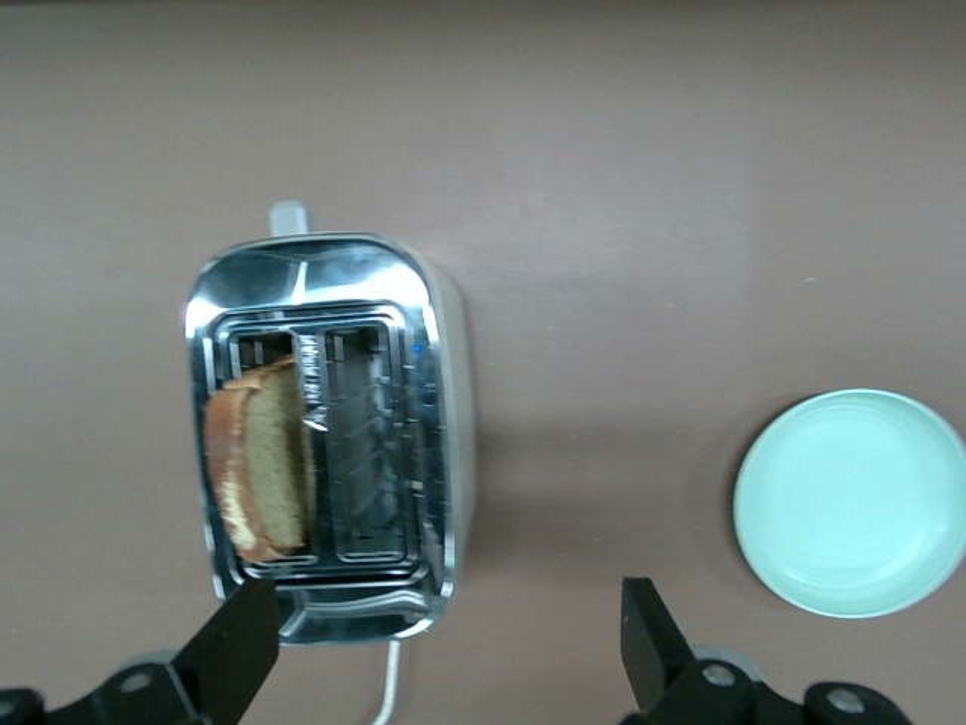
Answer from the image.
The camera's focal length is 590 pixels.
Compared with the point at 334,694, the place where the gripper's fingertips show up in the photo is higher.
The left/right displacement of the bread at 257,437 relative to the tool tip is 11.4 cm to the left.
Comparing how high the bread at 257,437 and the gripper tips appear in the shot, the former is higher.
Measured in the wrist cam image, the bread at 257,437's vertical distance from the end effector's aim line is 1.2 cm up.
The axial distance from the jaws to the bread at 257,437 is 15.2 cm.
